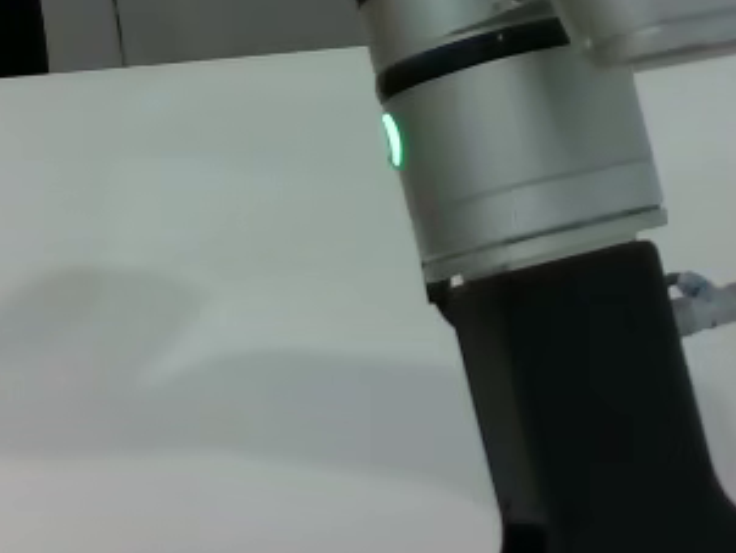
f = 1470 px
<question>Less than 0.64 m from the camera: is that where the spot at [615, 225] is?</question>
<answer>yes</answer>
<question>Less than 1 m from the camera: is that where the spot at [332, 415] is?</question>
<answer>yes</answer>
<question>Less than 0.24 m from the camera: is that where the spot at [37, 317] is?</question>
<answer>no</answer>
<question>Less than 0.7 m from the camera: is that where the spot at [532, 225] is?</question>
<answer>yes</answer>
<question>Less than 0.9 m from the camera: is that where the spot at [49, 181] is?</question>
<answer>yes</answer>
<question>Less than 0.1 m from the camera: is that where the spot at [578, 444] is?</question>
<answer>no</answer>
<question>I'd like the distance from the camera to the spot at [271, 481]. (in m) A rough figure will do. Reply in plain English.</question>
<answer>From where the picture was taken, the spot at [271, 481] is about 0.49 m away.</answer>
